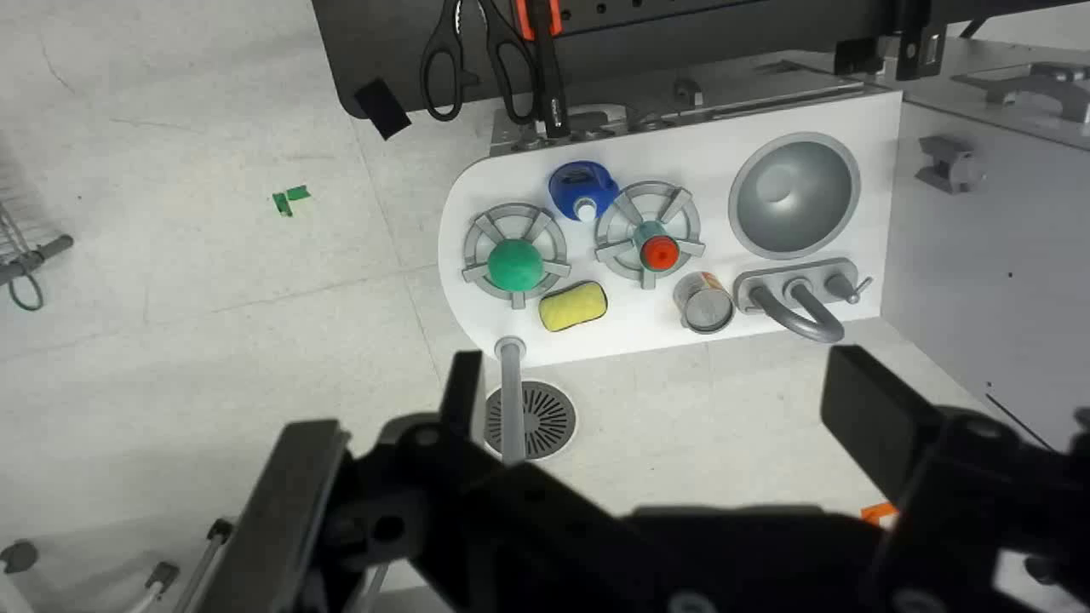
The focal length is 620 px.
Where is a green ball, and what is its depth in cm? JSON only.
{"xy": [516, 271], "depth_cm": 77.9}
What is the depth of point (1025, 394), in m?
0.699
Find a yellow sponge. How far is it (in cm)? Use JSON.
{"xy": [573, 305], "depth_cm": 83.1}
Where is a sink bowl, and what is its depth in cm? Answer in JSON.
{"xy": [796, 184], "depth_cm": 81.2}
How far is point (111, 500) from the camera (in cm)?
167.9
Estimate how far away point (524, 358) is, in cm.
89.2
